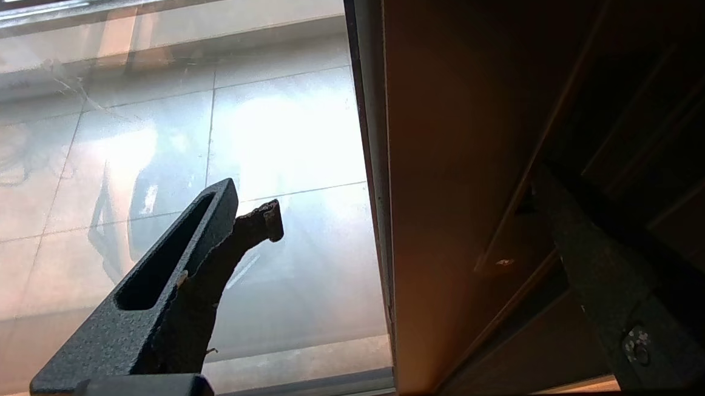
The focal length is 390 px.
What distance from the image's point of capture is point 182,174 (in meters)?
1.58

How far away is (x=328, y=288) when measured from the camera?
4.313 feet

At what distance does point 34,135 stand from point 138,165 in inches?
22.13

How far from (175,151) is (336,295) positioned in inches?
36.18

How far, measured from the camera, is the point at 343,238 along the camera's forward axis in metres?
1.40

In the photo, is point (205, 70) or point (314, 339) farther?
point (205, 70)

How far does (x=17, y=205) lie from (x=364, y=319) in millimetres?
1437

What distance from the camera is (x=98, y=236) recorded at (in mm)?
1463

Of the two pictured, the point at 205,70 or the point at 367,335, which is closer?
the point at 367,335

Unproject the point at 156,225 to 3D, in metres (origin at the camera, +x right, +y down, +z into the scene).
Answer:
(-0.730, 0.102, 1.461)

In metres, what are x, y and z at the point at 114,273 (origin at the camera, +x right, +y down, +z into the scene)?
(-0.836, 0.265, 1.379)

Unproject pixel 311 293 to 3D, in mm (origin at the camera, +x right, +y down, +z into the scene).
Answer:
(-136, 318, 1310)

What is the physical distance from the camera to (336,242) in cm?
139.0

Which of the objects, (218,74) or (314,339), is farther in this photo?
(218,74)

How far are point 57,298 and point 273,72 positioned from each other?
1.22 m

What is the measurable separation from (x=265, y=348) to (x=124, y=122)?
1.20 m

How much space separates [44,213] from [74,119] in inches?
19.10

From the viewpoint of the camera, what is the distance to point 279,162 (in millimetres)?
1567

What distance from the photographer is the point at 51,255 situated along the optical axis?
4.695 ft

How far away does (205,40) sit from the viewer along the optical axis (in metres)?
1.88

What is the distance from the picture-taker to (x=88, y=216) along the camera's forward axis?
1506mm
